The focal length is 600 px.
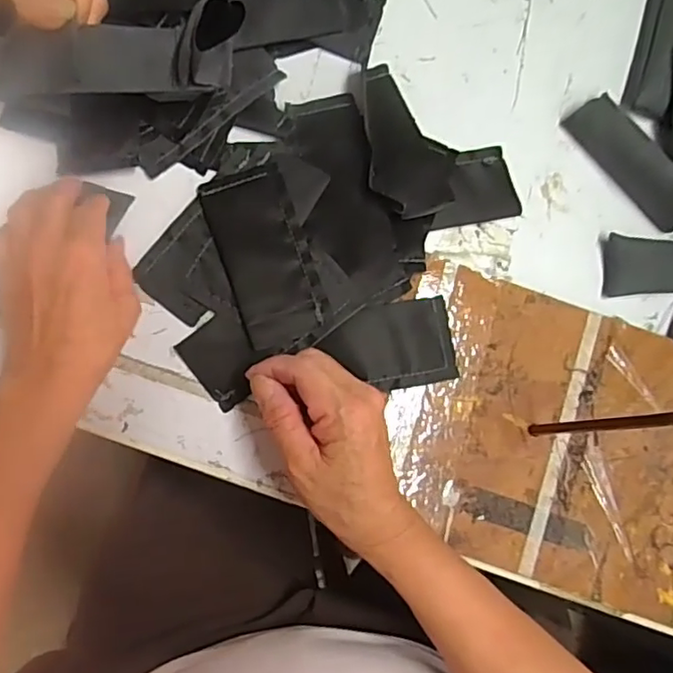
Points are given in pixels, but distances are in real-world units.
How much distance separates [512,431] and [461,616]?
0.405 feet

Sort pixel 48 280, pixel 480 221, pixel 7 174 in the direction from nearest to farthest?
1. pixel 48 280
2. pixel 7 174
3. pixel 480 221

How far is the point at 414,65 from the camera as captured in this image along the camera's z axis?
442 millimetres

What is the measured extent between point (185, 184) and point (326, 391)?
181 mm

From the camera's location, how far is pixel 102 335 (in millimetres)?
323

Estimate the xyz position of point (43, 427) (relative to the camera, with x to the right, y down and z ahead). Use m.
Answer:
(-0.153, 0.048, 0.299)

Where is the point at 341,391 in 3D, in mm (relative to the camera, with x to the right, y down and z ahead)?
(2, 29, 320)

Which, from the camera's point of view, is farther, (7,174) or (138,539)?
(138,539)

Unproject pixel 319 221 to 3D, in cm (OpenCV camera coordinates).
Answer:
(-1.2, -7.6, 39.9)

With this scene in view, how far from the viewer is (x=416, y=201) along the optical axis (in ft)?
1.333

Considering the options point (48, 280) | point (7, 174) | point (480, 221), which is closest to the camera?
point (48, 280)

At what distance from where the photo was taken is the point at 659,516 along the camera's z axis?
0.409 m

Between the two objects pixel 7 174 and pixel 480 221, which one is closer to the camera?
pixel 7 174

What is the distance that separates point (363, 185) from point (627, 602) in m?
0.318

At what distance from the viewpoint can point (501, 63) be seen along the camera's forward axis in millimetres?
454

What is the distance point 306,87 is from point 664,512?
0.372m

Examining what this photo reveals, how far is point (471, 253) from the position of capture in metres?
0.426

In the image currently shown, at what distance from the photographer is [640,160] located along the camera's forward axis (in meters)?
0.427

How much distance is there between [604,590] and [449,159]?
0.300 metres

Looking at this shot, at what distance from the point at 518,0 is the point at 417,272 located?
0.760ft

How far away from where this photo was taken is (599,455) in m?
0.406

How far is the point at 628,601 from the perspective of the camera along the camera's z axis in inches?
15.67

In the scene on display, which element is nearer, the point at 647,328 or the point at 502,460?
the point at 502,460
